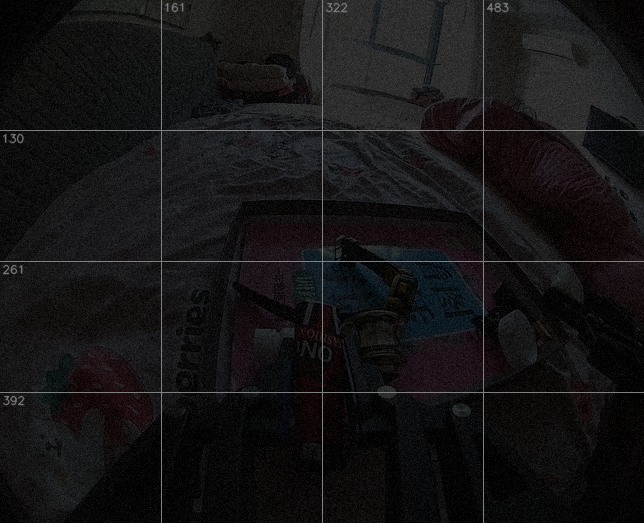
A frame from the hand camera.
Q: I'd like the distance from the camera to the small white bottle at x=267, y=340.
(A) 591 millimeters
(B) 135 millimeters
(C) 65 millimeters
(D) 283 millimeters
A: (B) 135 millimeters
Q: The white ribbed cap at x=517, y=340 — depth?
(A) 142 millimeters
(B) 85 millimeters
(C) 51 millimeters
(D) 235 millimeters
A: (A) 142 millimeters
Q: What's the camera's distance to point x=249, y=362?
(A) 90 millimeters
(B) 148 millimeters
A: (B) 148 millimeters
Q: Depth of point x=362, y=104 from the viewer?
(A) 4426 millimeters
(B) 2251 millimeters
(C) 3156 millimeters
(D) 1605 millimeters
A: (B) 2251 millimeters
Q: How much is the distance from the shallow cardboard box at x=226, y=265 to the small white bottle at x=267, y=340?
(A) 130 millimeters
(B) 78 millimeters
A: (B) 78 millimeters
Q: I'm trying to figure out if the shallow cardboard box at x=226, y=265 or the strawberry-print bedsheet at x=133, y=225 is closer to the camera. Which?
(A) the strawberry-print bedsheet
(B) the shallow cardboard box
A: (B) the shallow cardboard box
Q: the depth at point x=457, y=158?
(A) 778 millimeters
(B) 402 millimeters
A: (A) 778 millimeters
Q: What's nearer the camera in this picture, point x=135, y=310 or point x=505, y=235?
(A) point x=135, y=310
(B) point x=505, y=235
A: (A) point x=135, y=310
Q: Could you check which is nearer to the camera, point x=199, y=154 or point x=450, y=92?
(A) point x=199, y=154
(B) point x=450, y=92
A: (A) point x=199, y=154
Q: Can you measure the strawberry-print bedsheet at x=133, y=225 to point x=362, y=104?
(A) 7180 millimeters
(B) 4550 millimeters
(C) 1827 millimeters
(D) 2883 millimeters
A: (D) 2883 millimeters
